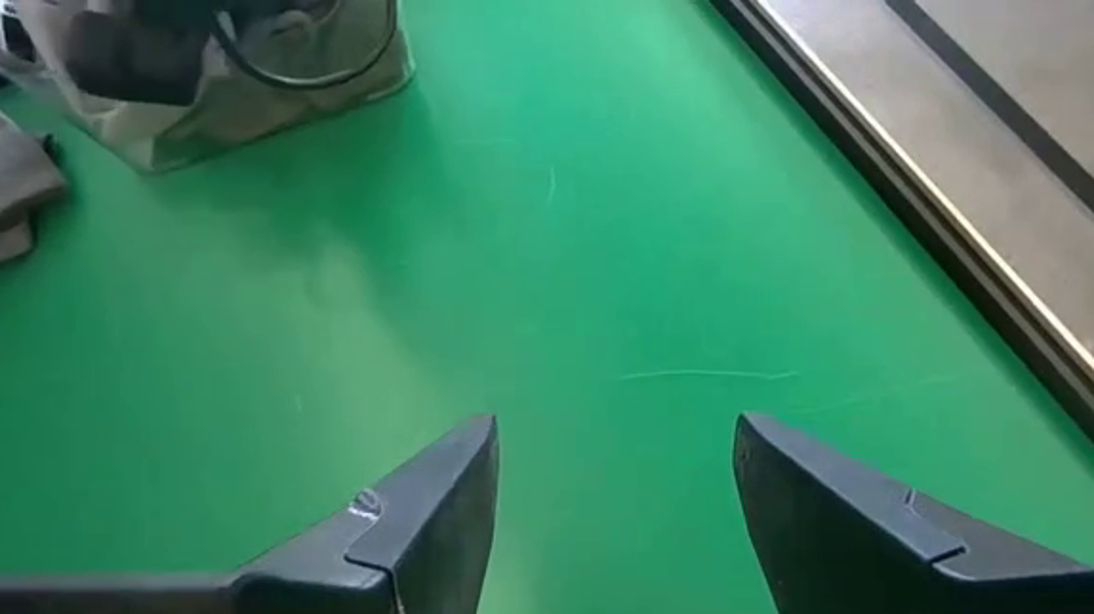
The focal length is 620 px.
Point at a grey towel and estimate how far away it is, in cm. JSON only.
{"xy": [14, 180], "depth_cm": 44.2}
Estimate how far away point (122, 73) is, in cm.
34.1
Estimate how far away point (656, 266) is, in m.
0.431
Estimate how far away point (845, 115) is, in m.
0.460
